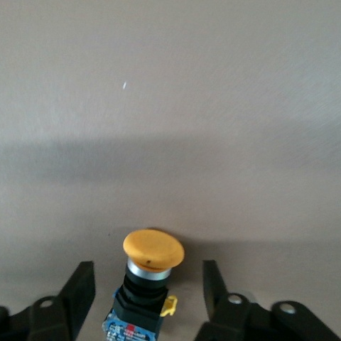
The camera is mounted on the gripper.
### what's the side-to-side gap from the fingers to the button at <152, 248>
Answer in inches.
0.1 in to the right

### Say whether I should move up or down, in my camera's view, to point at the button at <152, 248>.
up

